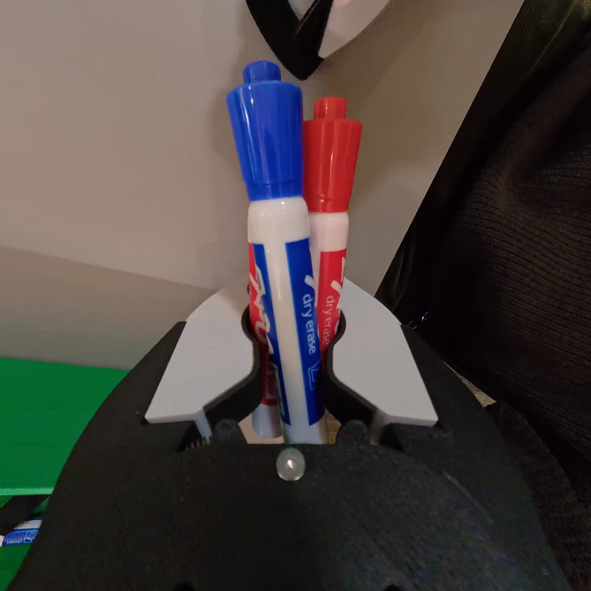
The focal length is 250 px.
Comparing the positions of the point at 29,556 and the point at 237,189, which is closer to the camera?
the point at 29,556

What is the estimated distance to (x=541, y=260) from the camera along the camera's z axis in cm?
20.8

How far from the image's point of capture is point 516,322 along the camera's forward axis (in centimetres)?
21.8

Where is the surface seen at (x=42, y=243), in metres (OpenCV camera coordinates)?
(-0.163, -0.034, 0.160)

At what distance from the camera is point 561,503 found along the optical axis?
0.538ft

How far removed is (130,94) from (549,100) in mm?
333

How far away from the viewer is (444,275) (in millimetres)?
268

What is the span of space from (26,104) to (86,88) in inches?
1.28

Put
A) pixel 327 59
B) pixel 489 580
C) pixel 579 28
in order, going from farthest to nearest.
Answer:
pixel 579 28 → pixel 327 59 → pixel 489 580

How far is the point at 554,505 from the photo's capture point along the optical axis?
0.165m

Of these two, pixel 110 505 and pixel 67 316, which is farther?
pixel 67 316

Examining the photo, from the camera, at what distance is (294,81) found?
159mm

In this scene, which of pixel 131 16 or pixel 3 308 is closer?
pixel 131 16

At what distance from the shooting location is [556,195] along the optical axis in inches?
8.23

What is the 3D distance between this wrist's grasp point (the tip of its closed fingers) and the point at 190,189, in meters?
0.098

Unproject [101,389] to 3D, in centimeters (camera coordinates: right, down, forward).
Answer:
(-13.6, 6.6, 17.4)

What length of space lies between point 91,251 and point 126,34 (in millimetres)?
126

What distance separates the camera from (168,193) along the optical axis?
0.167m

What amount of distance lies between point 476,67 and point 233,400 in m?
0.272

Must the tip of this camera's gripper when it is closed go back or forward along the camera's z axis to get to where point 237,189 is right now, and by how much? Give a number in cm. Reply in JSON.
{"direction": "forward", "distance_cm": 3.1}

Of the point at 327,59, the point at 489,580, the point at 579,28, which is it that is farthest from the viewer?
the point at 579,28

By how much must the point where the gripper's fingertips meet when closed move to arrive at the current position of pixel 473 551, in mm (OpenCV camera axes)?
(30, 50, -105)

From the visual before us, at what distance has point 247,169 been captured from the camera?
0.201ft

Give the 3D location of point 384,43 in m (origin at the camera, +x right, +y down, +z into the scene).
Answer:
(0.059, -0.167, 0.164)

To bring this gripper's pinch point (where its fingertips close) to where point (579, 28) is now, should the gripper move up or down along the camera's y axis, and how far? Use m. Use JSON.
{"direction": "up", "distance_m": 0.240}

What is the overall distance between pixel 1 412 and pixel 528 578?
0.737 feet
